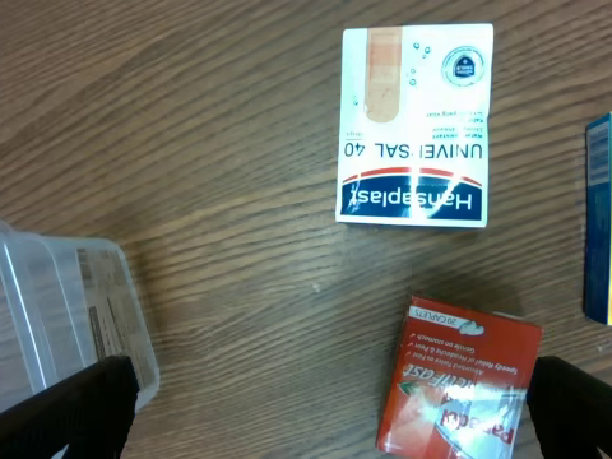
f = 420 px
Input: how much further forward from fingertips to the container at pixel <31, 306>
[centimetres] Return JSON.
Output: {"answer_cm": 7.2}
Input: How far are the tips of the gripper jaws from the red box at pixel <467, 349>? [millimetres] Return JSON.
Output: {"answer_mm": 148}
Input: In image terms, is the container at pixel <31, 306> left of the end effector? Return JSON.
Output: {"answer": true}
